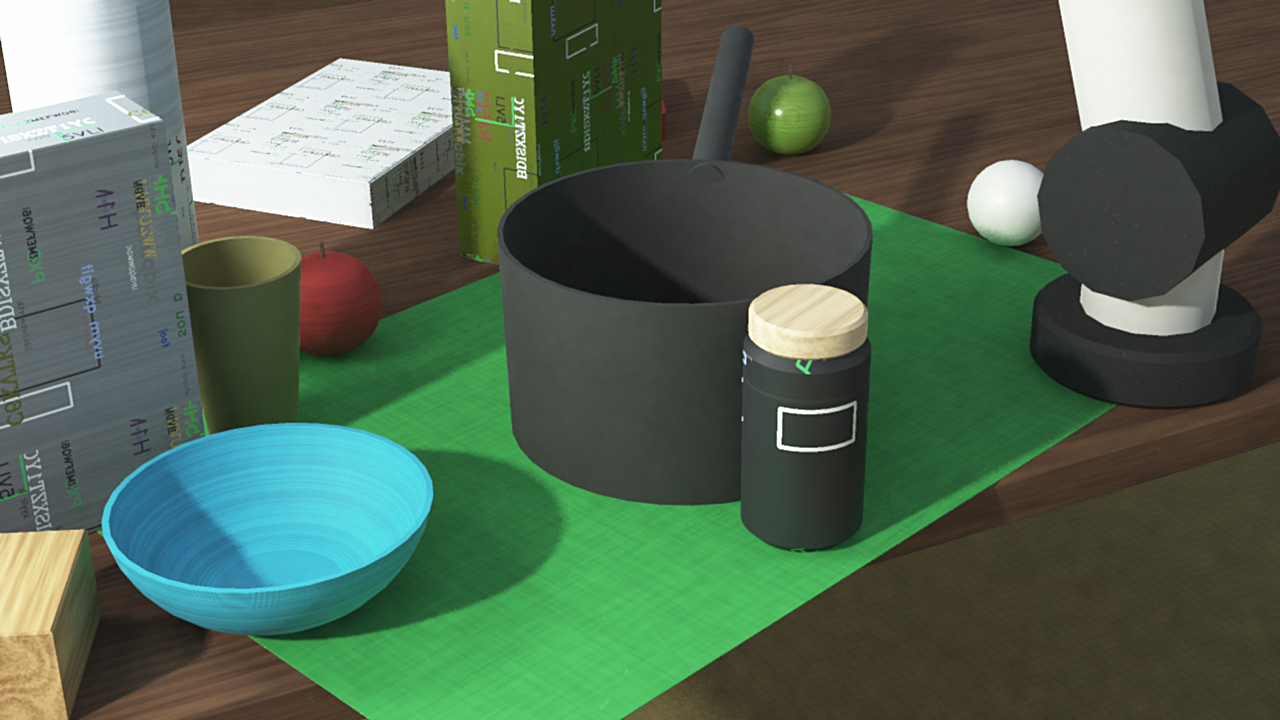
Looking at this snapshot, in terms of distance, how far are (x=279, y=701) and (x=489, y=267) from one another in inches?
18.23

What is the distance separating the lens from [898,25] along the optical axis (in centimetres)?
172.5

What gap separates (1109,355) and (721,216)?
0.235 metres

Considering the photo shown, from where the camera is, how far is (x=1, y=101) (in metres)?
1.563

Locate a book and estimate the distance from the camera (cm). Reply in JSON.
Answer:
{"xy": [333, 146], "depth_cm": 136.4}

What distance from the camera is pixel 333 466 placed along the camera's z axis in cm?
96.1

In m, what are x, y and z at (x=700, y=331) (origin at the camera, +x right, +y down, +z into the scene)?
(0.030, -0.014, 0.938)

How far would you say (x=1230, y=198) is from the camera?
1.033m

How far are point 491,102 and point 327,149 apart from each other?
0.201 m

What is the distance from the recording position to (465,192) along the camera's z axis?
1.246 meters

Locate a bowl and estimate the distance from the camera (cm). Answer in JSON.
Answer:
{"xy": [269, 525], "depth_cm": 95.5}

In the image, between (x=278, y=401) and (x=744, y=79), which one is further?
(x=744, y=79)

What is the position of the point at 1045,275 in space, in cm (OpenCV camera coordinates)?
(26.2, -5.5, 123.6)

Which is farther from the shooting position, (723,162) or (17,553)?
(723,162)

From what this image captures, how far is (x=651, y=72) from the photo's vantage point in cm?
131.7

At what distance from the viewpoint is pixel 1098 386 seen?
3.529 ft

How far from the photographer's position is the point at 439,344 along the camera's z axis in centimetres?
115.5

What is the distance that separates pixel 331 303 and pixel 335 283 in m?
0.012
